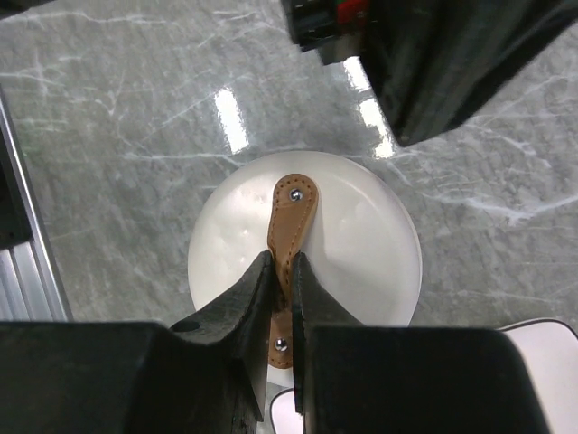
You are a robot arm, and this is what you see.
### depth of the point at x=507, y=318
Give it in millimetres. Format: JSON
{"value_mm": 291}

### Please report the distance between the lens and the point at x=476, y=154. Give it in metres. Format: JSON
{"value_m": 0.288}

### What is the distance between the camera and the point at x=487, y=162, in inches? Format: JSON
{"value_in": 11.3}

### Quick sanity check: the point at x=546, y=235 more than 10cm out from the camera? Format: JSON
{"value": true}

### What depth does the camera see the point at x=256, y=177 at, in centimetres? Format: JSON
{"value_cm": 15.5}

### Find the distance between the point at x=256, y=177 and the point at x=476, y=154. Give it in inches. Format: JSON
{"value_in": 8.4}

